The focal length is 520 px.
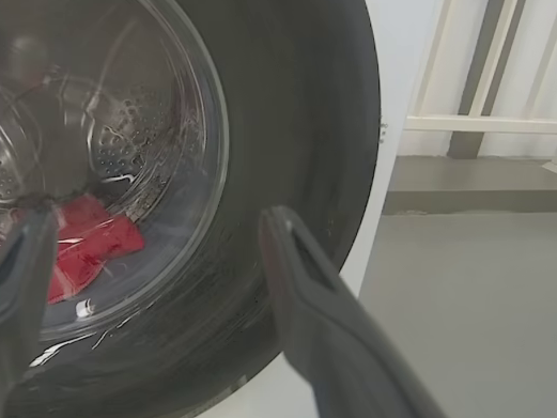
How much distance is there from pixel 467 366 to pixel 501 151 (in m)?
1.20

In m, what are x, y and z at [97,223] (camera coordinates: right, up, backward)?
(-0.159, -0.015, -0.446)

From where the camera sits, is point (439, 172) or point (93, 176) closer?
point (93, 176)

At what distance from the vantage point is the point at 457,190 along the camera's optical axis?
1634 mm

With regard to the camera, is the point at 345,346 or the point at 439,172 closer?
the point at 345,346

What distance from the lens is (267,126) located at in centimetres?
35.4

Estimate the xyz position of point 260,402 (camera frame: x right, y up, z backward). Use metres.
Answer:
(-0.019, -0.187, -0.520)

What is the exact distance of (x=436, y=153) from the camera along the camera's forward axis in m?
1.92

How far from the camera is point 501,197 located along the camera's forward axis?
1707mm

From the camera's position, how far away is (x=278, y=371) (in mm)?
509

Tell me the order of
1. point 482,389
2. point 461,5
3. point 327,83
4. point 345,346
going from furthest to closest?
point 461,5
point 482,389
point 327,83
point 345,346

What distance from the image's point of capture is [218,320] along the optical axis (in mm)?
401

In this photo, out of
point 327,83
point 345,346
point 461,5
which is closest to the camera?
point 345,346

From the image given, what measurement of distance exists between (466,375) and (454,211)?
744 mm

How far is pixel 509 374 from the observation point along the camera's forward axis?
102.4cm

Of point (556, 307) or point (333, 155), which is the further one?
point (556, 307)

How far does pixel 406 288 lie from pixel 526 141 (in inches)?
41.37

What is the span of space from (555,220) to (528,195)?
0.10 metres

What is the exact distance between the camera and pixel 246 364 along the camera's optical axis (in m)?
0.41

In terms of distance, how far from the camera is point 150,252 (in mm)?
428

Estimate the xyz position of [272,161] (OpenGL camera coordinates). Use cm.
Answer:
(-0.5, 3.2, -36.5)

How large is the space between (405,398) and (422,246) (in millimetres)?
1401

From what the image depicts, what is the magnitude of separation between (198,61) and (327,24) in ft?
0.30
